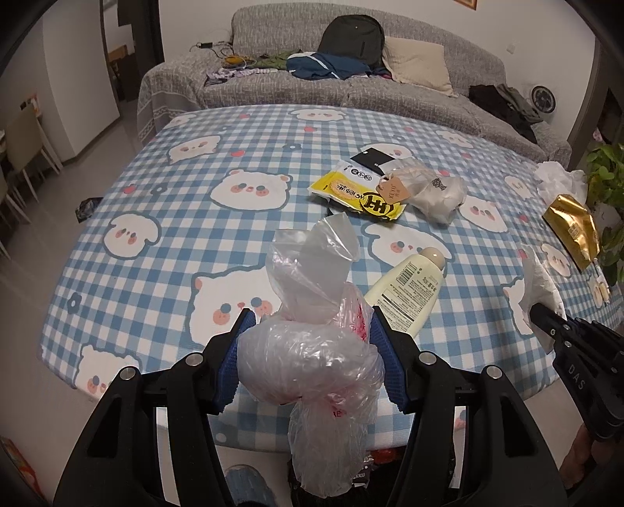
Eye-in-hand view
Operator: Find the depth of the point at column 278, row 413. Measure in m. A rough figure will do. Answer in a sentence.
Robot: From where the picture was taken, the point at column 278, row 413 is about 0.15 m away.
Operator: Find the depth of the point at column 325, row 129. Measure in m. A rough figure will do. Answer in a sentence.
Robot: From where the picture was taken, the point at column 325, row 129 is about 0.40 m away.
Operator: Find the depth of the point at column 121, row 140. Measure in m. A rough figure will do. Answer in a sentence.
Robot: From where the picture was taken, the point at column 121, row 140 is about 1.62 m away.
Operator: Find the depth of the point at column 171, row 336. Measure in m. A rough figure will do. Answer in a sentence.
Robot: From where the picture was taken, the point at column 171, row 336 is about 0.18 m away.
Operator: Find the depth of the point at column 198, row 180. Measure in m. A rough figure will do. Answer in a sentence.
Robot: From where the picture was taken, the point at column 198, row 180 is about 0.30 m away.
Operator: Find the depth of the point at column 465, row 123. Measure in m. A rough figure will do. Answer in a sentence.
Robot: From where the picture was taken, the point at column 465, row 123 is about 0.81 m away.
